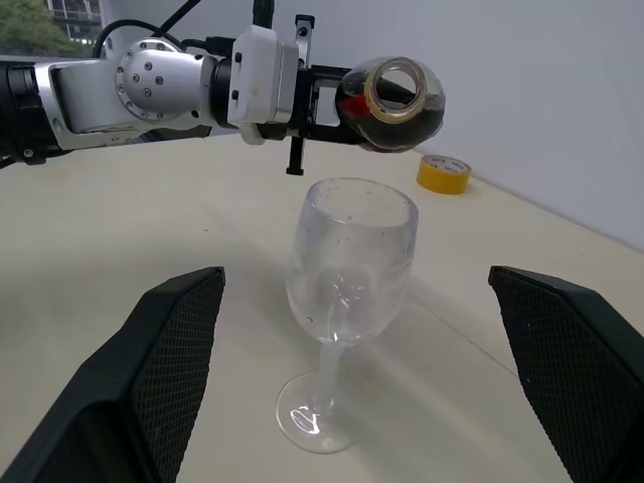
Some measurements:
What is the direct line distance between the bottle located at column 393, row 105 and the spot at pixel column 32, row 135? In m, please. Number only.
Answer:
0.244
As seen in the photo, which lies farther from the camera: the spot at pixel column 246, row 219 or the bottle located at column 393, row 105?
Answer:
spot at pixel column 246, row 219
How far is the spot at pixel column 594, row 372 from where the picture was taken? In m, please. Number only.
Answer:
0.066
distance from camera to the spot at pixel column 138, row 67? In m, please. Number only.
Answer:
0.261
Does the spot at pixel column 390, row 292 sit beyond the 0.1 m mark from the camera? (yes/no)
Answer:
yes
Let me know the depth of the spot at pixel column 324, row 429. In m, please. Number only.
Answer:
0.285
